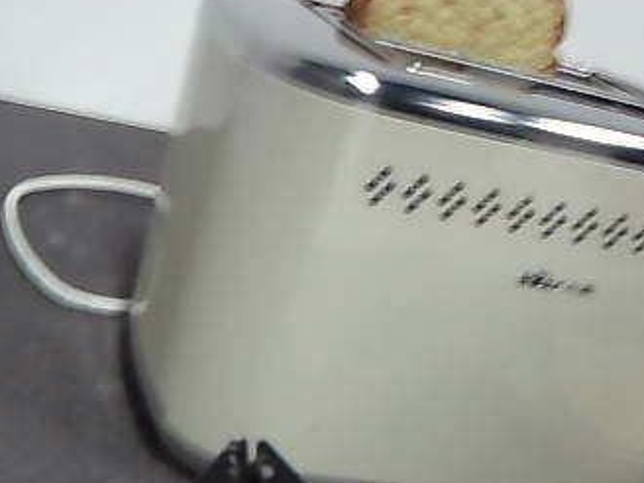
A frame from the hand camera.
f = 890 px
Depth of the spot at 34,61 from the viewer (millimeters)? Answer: 746 millimeters
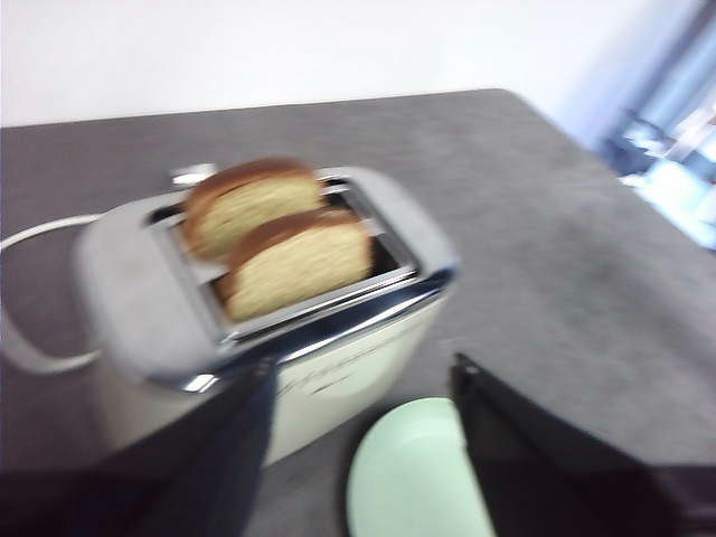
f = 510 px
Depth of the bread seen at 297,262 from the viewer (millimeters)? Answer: 312 millimeters
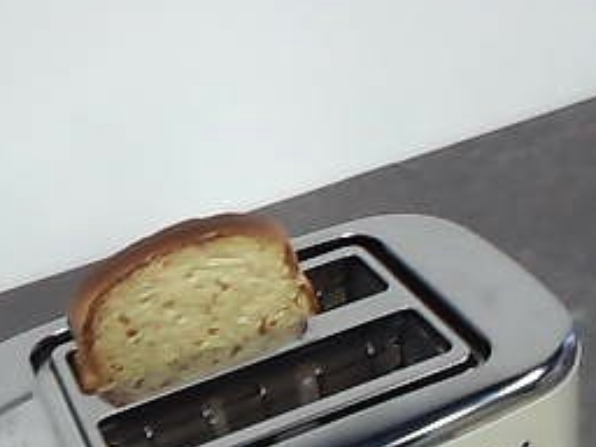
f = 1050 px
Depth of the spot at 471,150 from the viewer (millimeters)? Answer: 962 millimeters
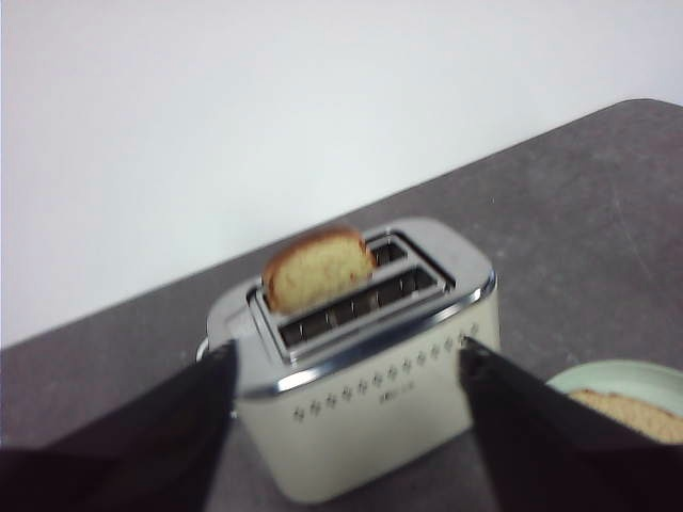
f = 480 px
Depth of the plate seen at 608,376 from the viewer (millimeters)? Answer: 498 millimeters
